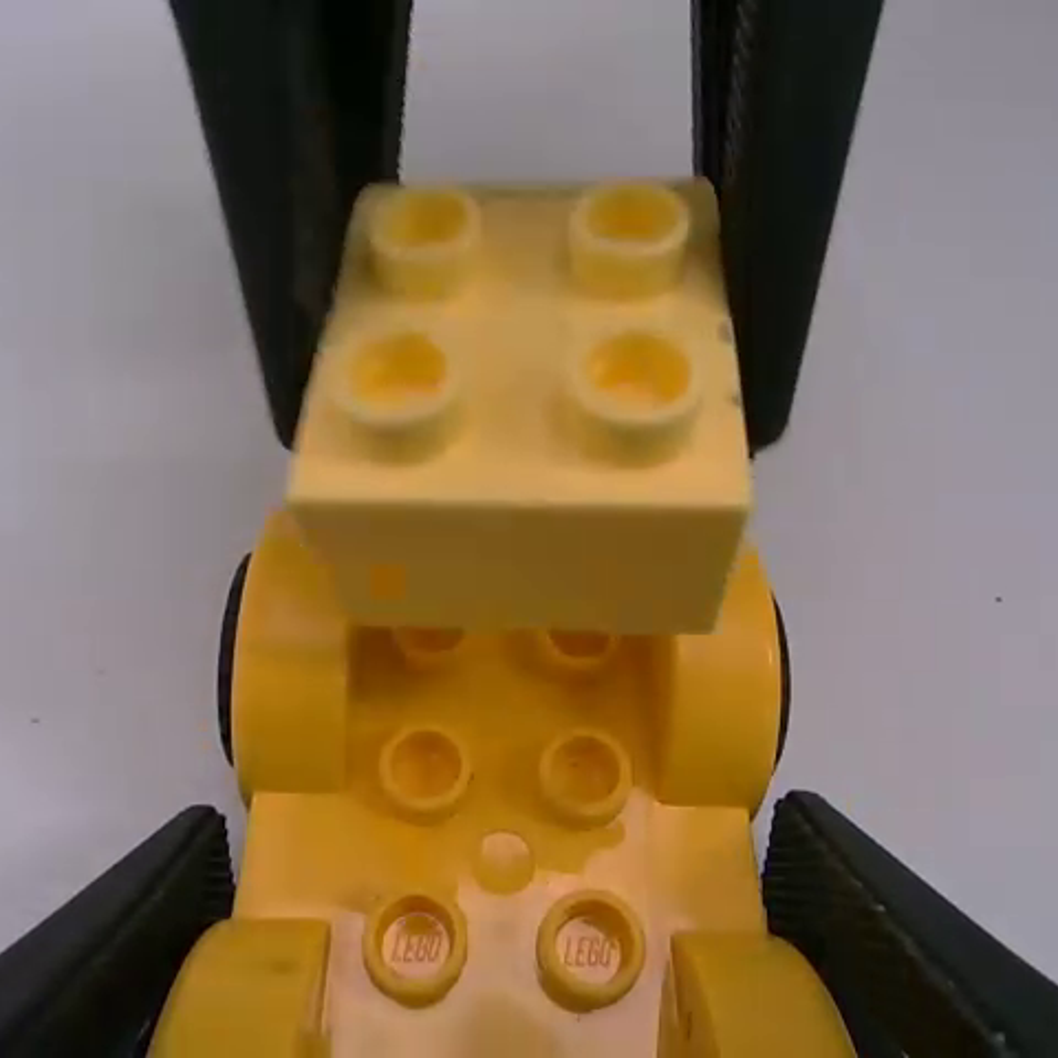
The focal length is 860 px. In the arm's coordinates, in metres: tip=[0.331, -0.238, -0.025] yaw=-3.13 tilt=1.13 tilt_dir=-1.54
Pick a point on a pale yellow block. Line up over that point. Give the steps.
Pale yellow block: pixel (521, 422)
Spot straight below the gripper: (499, 849)
Offset right in the picture ≈ 0.004 m
Offset up in the picture ≈ 0.014 m
Picture right, in the arm's axes = (cos(yaw), sin(yaw)) = (cos(-3.13), sin(-3.13)) = (-1.000, -0.012)
Picture up, in the arm's axes = (-sin(yaw), cos(yaw)) = (0.012, -1.000)
Move = offset right · picture right + offset up · picture up = 0.004 · (-1.000, -0.012) + 0.014 · (0.012, -1.000) = (-0.004, -0.014) m
Goal = tip + move = (0.331, -0.238) + (-0.004, -0.014) = (0.327, -0.252) m
Distance to move = √((-0.004)² + (-0.014)²) = 0.015 m
Lined up to begin with (within 0.02 m)? 0.015 < 0.02, so yes
